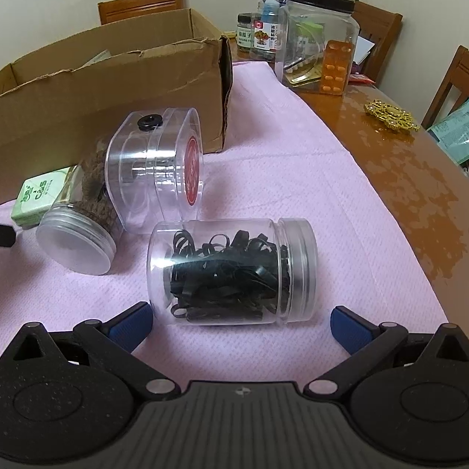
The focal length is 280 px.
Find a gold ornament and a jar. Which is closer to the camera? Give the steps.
Gold ornament: pixel (398, 120), depth: about 27.9 cm
Jar: pixel (222, 272), depth: about 11.3 cm
Compare the depths: 11.3 < 27.9
Closer to the camera: jar
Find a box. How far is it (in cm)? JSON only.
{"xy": [45, 110], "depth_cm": 14.6}
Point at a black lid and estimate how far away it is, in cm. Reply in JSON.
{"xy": [244, 18], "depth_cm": 37.5}
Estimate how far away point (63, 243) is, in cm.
13.0
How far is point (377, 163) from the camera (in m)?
0.24
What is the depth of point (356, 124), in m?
0.28
